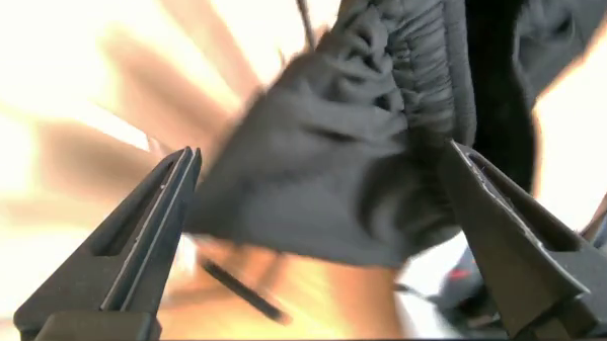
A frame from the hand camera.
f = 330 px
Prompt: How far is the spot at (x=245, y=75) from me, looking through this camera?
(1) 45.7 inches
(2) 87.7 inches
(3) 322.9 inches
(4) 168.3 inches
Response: (1)

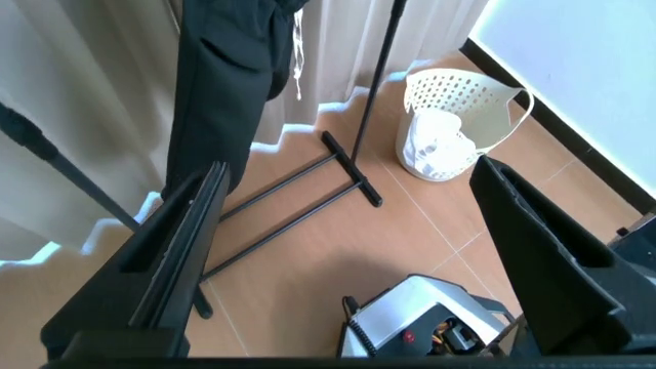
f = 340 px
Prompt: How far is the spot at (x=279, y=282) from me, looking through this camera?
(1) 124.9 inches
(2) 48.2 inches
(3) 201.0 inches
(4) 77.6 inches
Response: (2)

